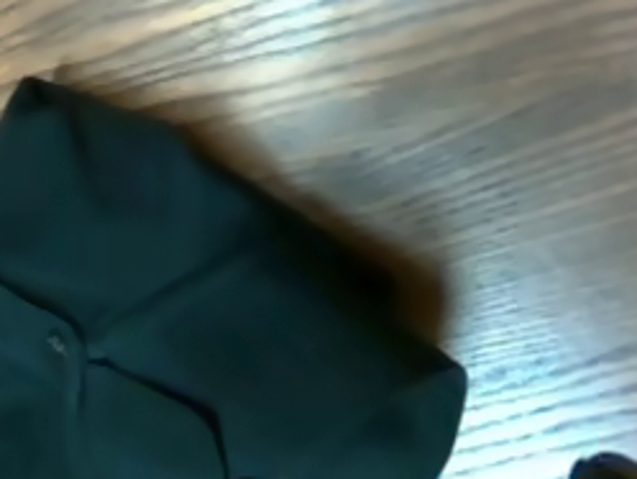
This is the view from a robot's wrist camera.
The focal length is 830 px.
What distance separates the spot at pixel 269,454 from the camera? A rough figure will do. 274 millimetres
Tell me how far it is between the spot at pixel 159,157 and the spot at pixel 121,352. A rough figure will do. 66 millimetres
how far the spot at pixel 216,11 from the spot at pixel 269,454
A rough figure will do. 150 millimetres
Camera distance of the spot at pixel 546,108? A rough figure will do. 279 millimetres
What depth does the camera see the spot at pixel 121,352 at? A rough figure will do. 272 millimetres
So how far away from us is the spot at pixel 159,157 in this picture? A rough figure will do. 265 millimetres
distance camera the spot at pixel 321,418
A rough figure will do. 267 millimetres
